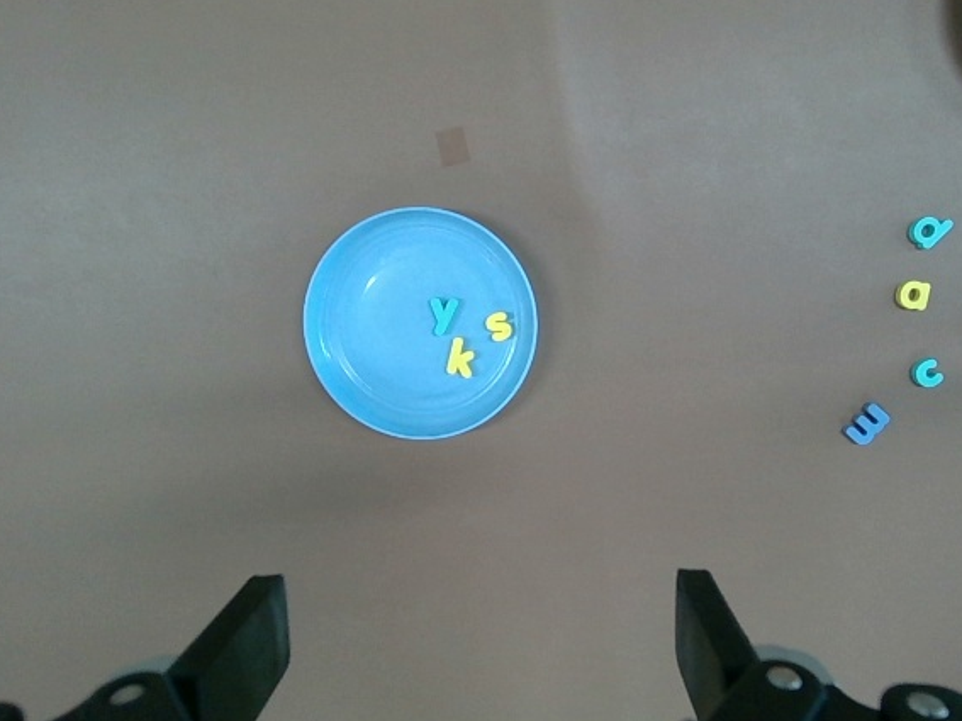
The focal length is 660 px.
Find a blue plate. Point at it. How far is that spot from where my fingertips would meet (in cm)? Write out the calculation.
Where the fingertips would meet: at (484, 585), depth ≈ 16.4 cm
Blue plate: at (379, 345), depth ≈ 57.6 cm
Ahead = object depth − fingertip depth = 57.6 − 16.4 = 41.2 cm
Right of the fingertips ≈ -11.8 cm
Down from the fingertips ≈ -5.5 cm
Straight-line distance = √(ahead² + right² + down²) = √(41.2² + (-11.8)² + (-5.5)²) = 43.2 cm
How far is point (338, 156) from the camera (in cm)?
55.8
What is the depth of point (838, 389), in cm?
58.5
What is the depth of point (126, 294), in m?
0.576
